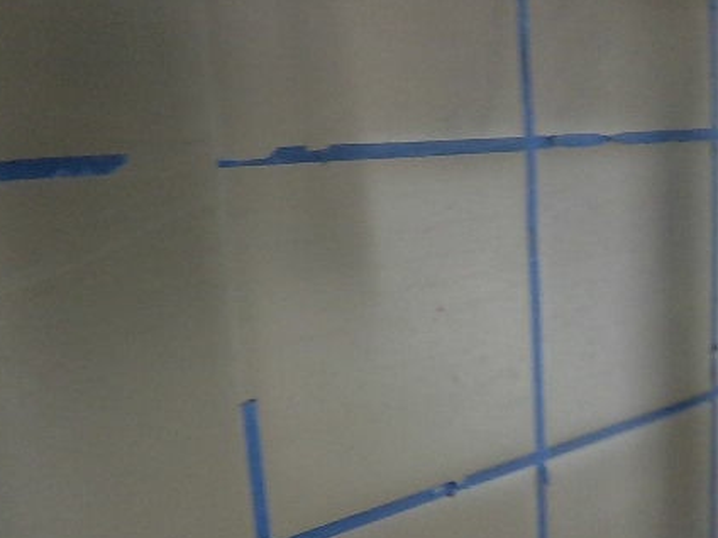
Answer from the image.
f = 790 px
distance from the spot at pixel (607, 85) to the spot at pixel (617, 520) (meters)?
Roughly 0.369 meters in a straight line.

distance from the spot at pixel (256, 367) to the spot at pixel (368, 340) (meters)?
Roughly 0.081 meters in a straight line.

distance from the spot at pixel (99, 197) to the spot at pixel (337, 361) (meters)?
Roughly 0.178 meters in a straight line.

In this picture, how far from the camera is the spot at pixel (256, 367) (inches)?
The camera is 18.1 inches from the spot at pixel (256, 367).

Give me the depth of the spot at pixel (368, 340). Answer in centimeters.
Close to 50.5 centimeters.

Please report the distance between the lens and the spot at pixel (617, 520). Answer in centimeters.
It's 69.0 centimeters away.

